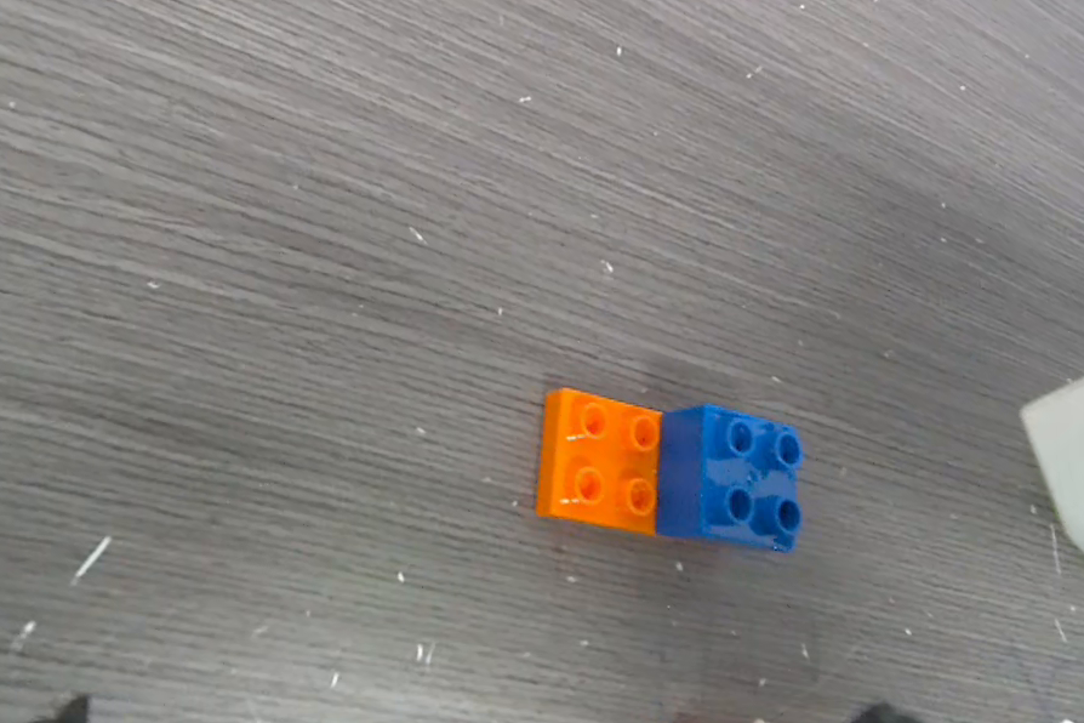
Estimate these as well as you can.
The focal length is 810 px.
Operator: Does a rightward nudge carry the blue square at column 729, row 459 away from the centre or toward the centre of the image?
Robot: away from the centre
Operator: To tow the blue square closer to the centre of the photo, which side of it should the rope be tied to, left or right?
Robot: left
